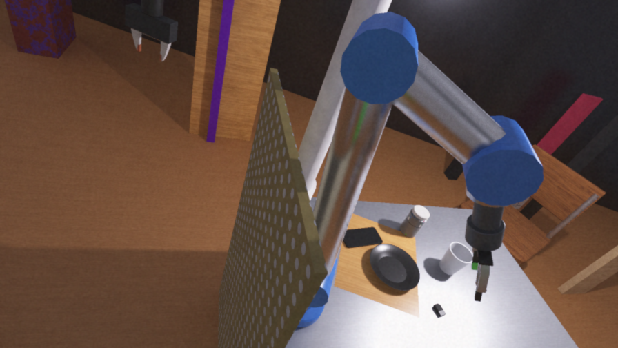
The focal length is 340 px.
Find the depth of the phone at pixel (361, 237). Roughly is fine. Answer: about 1.19 meters
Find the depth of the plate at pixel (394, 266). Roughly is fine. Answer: about 1.14 meters
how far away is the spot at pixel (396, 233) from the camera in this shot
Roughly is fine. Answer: about 1.27 meters
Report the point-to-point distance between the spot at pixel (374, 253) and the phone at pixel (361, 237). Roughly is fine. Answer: about 0.07 meters
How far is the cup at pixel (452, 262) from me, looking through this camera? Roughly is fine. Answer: about 1.15 meters
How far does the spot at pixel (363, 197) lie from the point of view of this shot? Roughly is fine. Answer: about 2.52 meters
